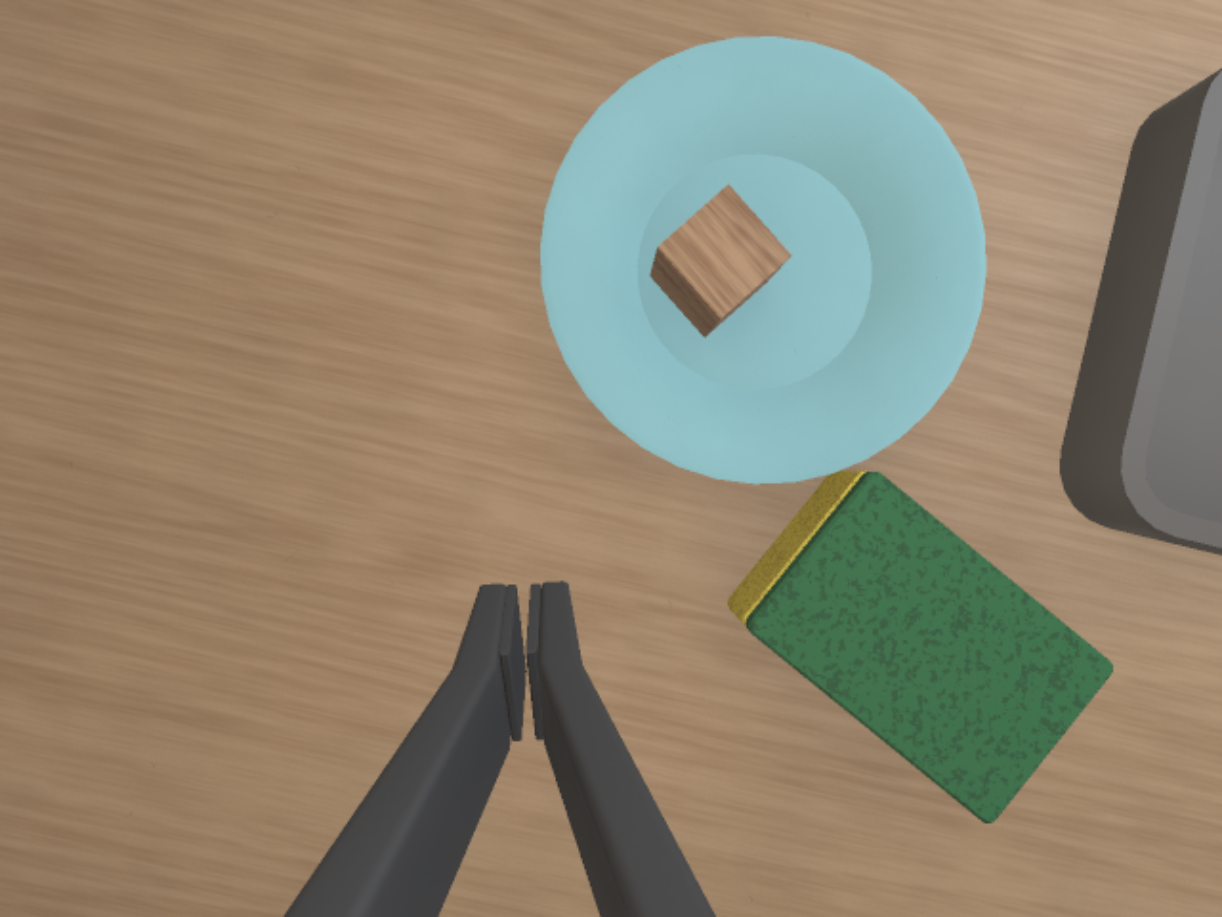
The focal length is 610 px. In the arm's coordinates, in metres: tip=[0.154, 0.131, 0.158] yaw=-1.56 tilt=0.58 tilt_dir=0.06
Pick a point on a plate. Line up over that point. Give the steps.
Plate: at (827, 310)
Going straight down, the gripper lands at: (565, 543)
Offset right in the image ≈ 0.093 m
Offset up in the image ≈ 0.079 m
Image right, in the arm's axes = (cos(yaw), sin(yaw)) = (cos(-1.56), sin(-1.56)) = (0.011, -1.000)
Image up, in the arm's axes = (-sin(yaw), cos(yaw)) = (1.000, 0.011)
Move = offset right × image right + offset up × image up = 0.093 × (0.011, -1.000) + 0.079 × (1.000, 0.011) = (0.080, -0.092) m
Target = tip + move = (0.154, 0.131) + (0.080, -0.092) = (0.234, 0.039) m
Length of the move = √(0.080² + (-0.092)²) = 0.122 m
Lined up before moving (within 0.02 m)? 0.122 ≥ 0.02, so no
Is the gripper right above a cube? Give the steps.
Cube: at (716, 260)
Going straight down, the gripper lands at: (565, 543)
Offset right in the image ≈ 0.050 m
Offset up in the image ≈ 0.087 m
Image right, in the arm's axes = (cos(yaw), sin(yaw)) = (cos(-1.56), sin(-1.56)) = (0.011, -1.000)
Image up, in the arm's axes = (-sin(yaw), cos(yaw)) = (1.000, 0.011)
Move = offset right × image right + offset up × image up = 0.050 × (0.011, -1.000) + 0.087 × (1.000, 0.011) = (0.088, -0.049) m
Target = tip + move = (0.154, 0.131) + (0.088, -0.049) = (0.242, 0.082) m
Length of the move = √(0.088² + (-0.049)²) = 0.101 m
Lined up (within 0.02 m)? 0.101 ≥ 0.02, so no
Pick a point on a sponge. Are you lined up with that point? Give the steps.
Sponge: at (919, 639)
Going straight down, the gripper lands at: (565, 543)
Offset right in the image ≈ 0.107 m
Offset up in the image ≈ -0.027 m
Image right, in the arm's axes = (cos(yaw), sin(yaw)) = (cos(-1.56), sin(-1.56)) = (0.011, -1.000)
Image up, in the arm's axes = (-sin(yaw), cos(yaw)) = (1.000, 0.011)
Move = offset right × image right + offset up × image up = 0.107 × (0.011, -1.000) + (-0.027) × (1.000, 0.011) = (-0.026, -0.107) m
Target = tip + move = (0.154, 0.131) + (-0.026, -0.107) = (0.128, 0.024) m
Length of the move = √((-0.026)² + (-0.107)²) = 0.110 m
Lined up (within 0.02 m)? 0.110 ≥ 0.02, so no
